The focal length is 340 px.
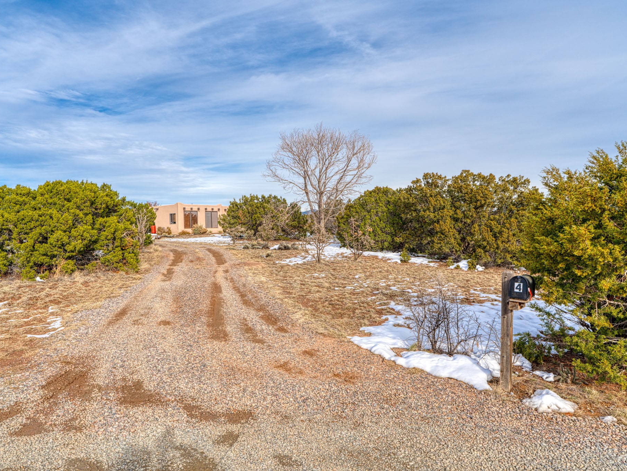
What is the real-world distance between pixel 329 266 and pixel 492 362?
403 inches

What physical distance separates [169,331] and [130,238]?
9459 mm

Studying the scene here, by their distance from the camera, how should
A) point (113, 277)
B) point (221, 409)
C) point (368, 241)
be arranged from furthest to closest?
point (368, 241), point (113, 277), point (221, 409)

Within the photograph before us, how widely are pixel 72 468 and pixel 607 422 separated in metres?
4.73

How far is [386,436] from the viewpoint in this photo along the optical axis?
10.4 feet

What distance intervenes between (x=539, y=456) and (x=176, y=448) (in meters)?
3.06

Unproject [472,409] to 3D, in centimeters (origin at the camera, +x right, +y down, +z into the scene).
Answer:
(165, 180, 362)

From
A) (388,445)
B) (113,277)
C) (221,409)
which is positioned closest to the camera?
(388,445)

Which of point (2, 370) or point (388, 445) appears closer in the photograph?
point (388, 445)

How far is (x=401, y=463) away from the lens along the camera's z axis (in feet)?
9.26

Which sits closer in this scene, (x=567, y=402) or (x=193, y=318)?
(x=567, y=402)

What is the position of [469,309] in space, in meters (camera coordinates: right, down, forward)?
(3.36, 1.59, 7.56)

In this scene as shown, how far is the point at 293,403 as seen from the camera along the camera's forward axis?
376 cm

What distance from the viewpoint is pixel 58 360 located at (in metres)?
4.86

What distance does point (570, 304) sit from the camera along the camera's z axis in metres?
4.48

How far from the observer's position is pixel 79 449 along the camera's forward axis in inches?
115

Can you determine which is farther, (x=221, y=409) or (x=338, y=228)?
(x=338, y=228)

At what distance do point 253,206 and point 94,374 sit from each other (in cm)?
2290

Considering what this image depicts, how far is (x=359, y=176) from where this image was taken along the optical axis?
23.3 meters

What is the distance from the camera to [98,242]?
1214 centimetres

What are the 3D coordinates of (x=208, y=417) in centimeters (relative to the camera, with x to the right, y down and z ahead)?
(-108, 187, 348)

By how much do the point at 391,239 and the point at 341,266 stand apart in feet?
16.2

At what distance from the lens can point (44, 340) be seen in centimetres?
571
